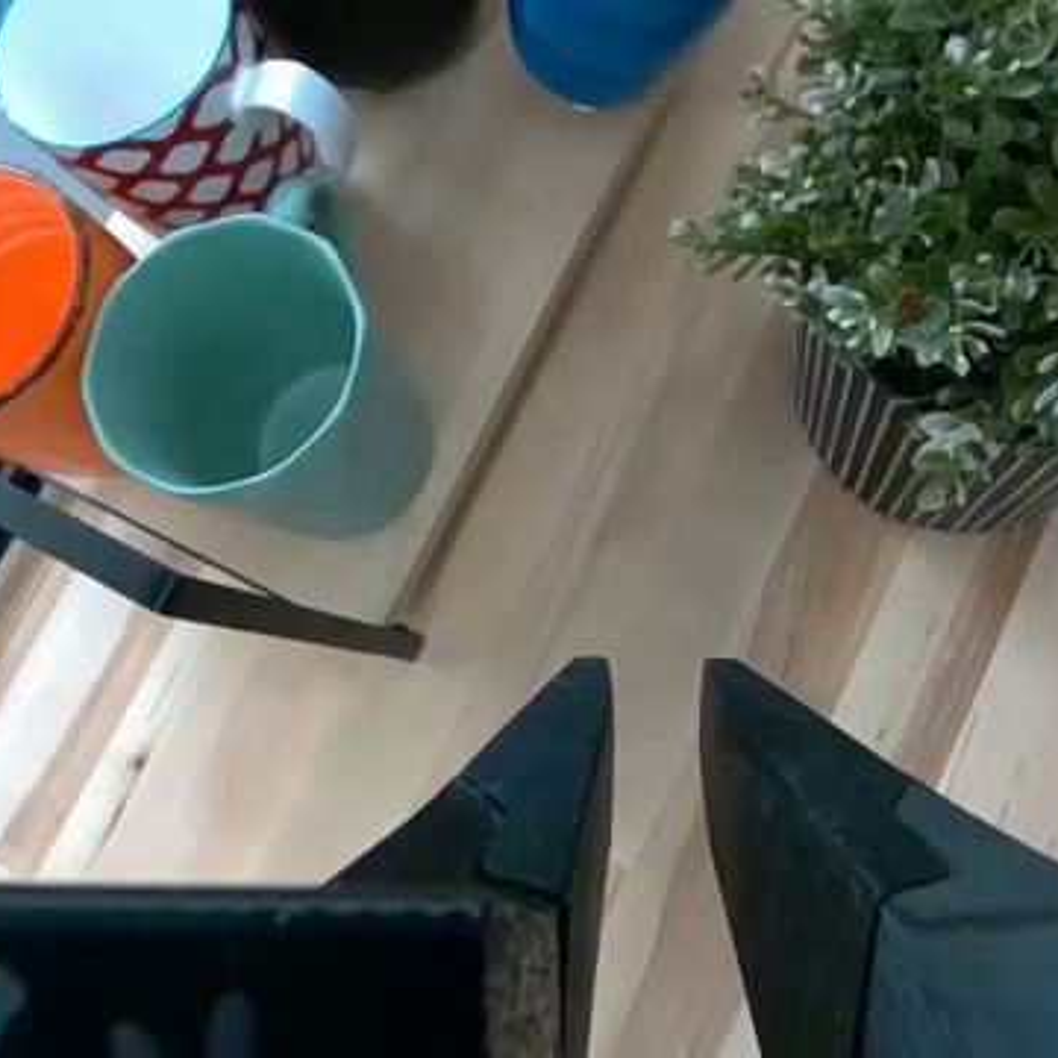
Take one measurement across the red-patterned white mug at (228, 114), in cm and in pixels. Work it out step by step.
Actual span ≈ 10.7 cm
Edge pixels: (4, 114), (351, 114)
Span in the image = 351 - 4 = 347 px
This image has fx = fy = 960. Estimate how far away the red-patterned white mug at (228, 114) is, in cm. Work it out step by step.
Distance = focal length × actual span / span in the image = 960 × 10.7 / 347 = 29.6 cm
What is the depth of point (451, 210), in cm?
38.9
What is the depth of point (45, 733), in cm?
41.3
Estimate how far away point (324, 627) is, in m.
0.308
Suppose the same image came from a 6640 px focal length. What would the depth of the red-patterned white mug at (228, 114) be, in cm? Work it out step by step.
Distance = focal length × actual span / span in the image = 6640 × 10.7 / 347 = 204.7 cm
